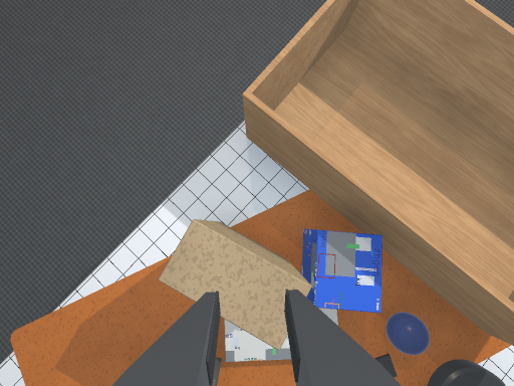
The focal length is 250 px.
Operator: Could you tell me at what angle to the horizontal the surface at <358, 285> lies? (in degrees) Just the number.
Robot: 0
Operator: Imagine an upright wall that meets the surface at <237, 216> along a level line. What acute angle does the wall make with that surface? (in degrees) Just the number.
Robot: 90
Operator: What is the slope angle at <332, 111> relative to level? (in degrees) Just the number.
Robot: 0
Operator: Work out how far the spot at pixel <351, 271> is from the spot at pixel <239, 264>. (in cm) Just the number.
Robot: 13
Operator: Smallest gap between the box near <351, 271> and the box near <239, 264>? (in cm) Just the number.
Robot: 2
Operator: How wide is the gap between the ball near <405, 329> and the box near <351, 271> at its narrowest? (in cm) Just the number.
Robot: 4
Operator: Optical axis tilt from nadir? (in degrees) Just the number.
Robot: 7
